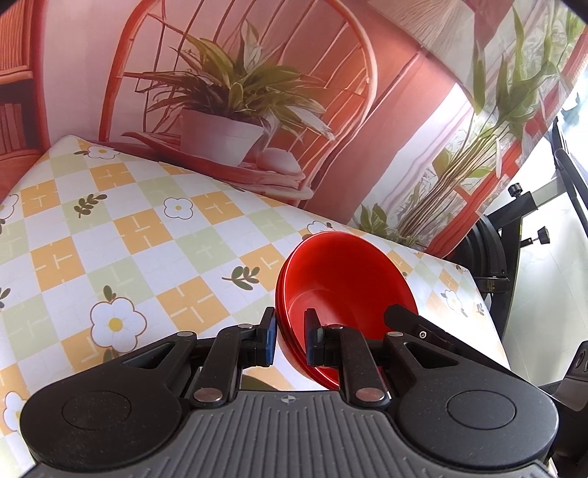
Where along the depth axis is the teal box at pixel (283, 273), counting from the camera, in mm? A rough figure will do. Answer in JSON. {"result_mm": null}
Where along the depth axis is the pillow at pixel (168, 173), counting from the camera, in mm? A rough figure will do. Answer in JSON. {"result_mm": null}
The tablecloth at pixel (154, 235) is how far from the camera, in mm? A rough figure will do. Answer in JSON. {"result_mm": 285}
